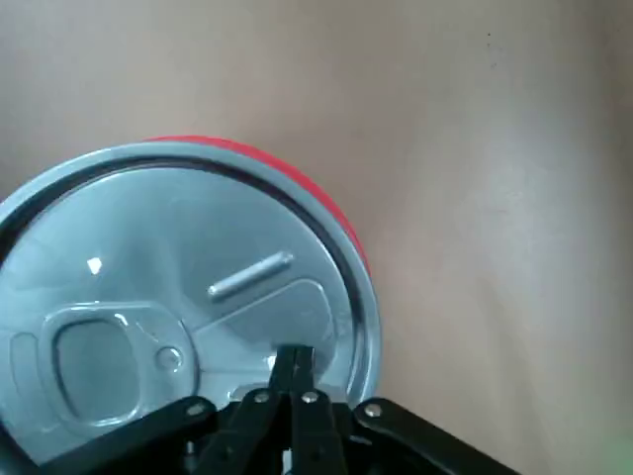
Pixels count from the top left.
Q: I need the depth offset of the spot at pixel 47,409 relative to the spot at pixel 403,438, please. Give it in centimeters.
A: It's 6.9 centimetres deeper.
Q: I need the depth offset of the spot at pixel 392,336 relative to the spot at pixel 61,278, please. Give it in centimeters.
A: It's 21.8 centimetres deeper.
Q: I need the depth offset of the spot at pixel 362,74 relative to the spot at pixel 125,282, please. Give it in centimeters.
A: It's 19.1 centimetres deeper.
Q: I need the depth offset of the spot at pixel 137,82 relative to the silver-grey lid near 178,306, please. Give it in centimeters.
A: It's 17.0 centimetres deeper.
Q: How far apart are the silver-grey lid near 178,306 and the spot at pixel 362,74 in real space, point to point? Give it in centimeters.
A: About 28.1 centimetres, straight-line.
Q: Please give distance of the spot at pixel 137,82 from the spot at pixel 403,438. Give it in centimeters.
A: 35.5 centimetres
Q: What's the spatial distance between the spot at pixel 61,278 and the spot at pixel 47,409? Give it in centimeters.
A: Around 5.5 centimetres.
